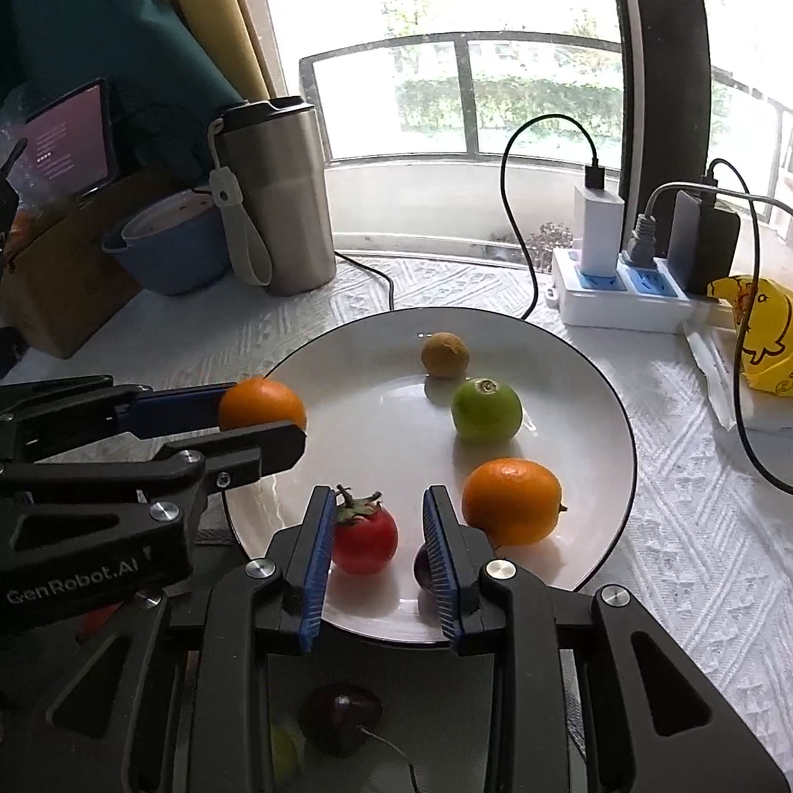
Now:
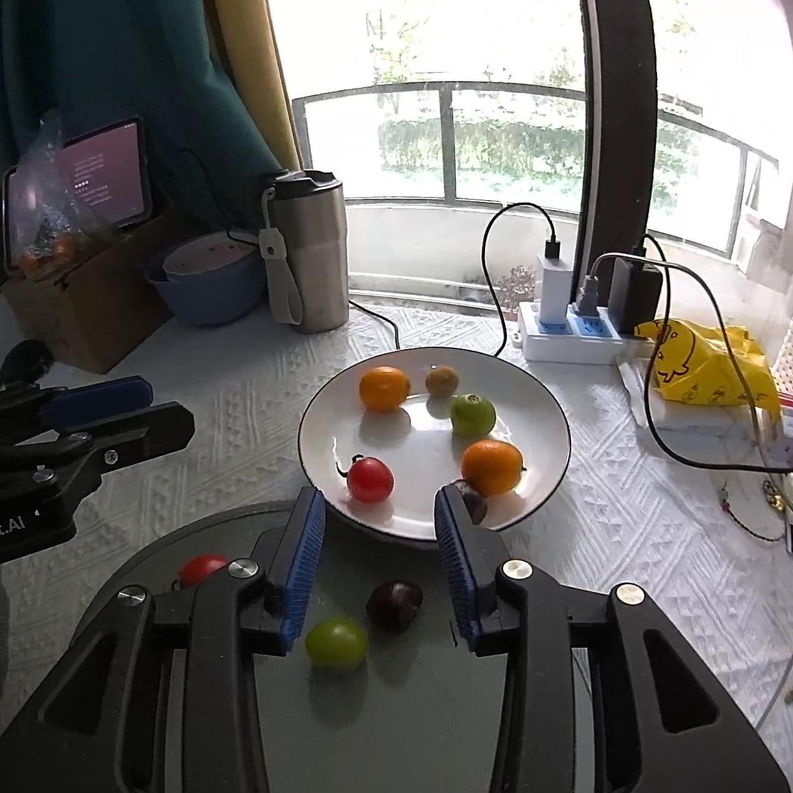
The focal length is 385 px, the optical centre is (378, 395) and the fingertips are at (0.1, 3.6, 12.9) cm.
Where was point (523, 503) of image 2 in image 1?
[563, 561]
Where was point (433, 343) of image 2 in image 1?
[439, 303]
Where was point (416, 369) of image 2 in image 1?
[412, 337]
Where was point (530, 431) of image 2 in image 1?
[574, 437]
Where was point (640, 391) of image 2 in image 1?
[719, 375]
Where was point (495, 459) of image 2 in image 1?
[520, 491]
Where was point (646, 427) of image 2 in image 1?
[732, 428]
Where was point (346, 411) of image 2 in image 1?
[314, 396]
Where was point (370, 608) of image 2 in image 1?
[304, 717]
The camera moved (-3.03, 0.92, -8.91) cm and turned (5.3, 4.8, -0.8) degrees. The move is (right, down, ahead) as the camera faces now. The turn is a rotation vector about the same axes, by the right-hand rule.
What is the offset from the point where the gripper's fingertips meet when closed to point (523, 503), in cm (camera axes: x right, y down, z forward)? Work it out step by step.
Match in image 1: (563, 561)
Lens distortion: too large to triangulate
Estimated depth ≈ 20.2 cm
Right of the camera ≈ 8.3 cm
Down from the camera ≈ 6.1 cm
Offset = (right, down, depth) - fingertips = (8.3, 6.1, 20.2) - (0.1, 3.6, 12.9) = (8.2, 2.5, 7.3) cm
Between the fingers? no
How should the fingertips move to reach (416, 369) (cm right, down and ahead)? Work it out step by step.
Match in image 1: (412, 337)
Lens distortion: small
With the camera's turn undone = (412, 337) rotated by (-5.3, -4.8, 0.8) degrees = (380, 373)
Parallax in x = 380 - 416 = -36 px
Pixels from centre = 380 - 378 = 2 px
Depth = (focal length × move right - pixels from centre × move ahead) / parallax = (385 × (-3.03) - 2 × (-8.91)) / (-36) = (-1166.55 - (-17.82)) / (-36) = -1148.73 / (-36) = 31.9 cm
Right of the camera = (x - centre x) × depth / focal length = (416 - 378) × 31.9 / 385 = 3.1 cm
Down from the camera = (y - centre y) × depth / focal length = (369 - 395) × 31.9 / 385 = -2.2 cm
Offset = (right, down, depth) - fingertips = (3.1, -2.2, 31.9) - (0.1, 3.6, 12.9) = (3.0, -5.8, 19.0) cm
Between the fingers? no
